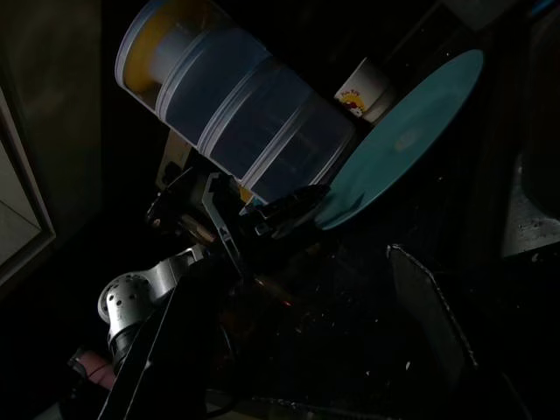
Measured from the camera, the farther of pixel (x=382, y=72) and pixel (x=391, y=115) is pixel (x=382, y=72).
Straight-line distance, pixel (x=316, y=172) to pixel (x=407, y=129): 26.2 cm.
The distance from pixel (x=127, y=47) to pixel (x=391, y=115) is 45.5 cm.
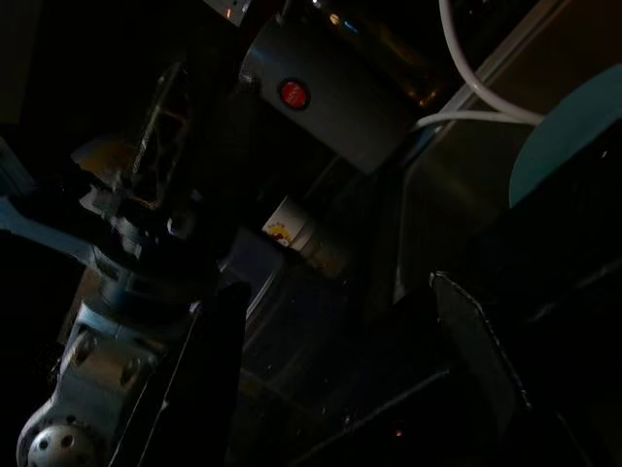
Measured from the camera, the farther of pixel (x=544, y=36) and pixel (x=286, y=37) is pixel (x=286, y=37).
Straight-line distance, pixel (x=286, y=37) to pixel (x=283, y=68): 4.2 cm.
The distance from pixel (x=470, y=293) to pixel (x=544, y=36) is 48.6 cm.
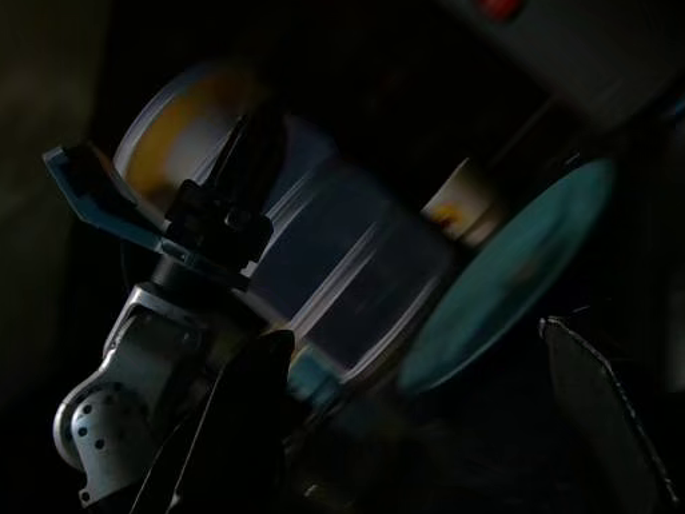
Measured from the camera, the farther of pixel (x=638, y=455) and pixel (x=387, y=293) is pixel (x=387, y=293).
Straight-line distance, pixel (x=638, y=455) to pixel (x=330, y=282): 67.7 cm.
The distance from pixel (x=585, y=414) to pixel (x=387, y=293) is 66.1 cm.
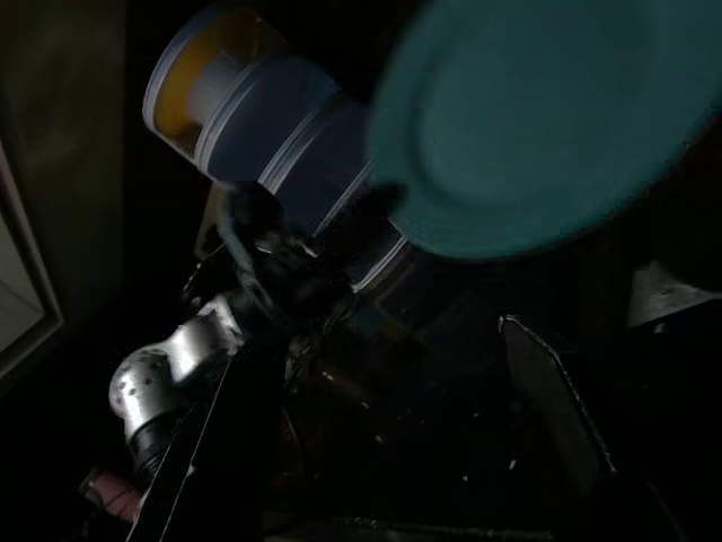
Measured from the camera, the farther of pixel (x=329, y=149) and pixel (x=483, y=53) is pixel (x=329, y=149).
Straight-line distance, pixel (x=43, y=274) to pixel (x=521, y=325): 120.7 cm.
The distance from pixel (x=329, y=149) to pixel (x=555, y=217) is 49.6 cm.
